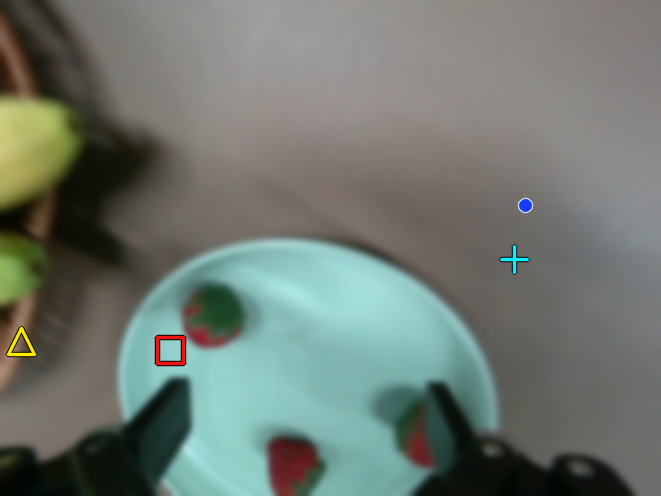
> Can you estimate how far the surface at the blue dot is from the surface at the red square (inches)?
7.8 in.
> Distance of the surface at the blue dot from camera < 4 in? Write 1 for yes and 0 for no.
0
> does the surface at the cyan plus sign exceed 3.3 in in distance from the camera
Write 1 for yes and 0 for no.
1
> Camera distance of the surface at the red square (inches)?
8.8 in.
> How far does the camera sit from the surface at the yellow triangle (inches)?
8.1 in.
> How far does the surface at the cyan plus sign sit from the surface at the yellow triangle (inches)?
10.0 in.
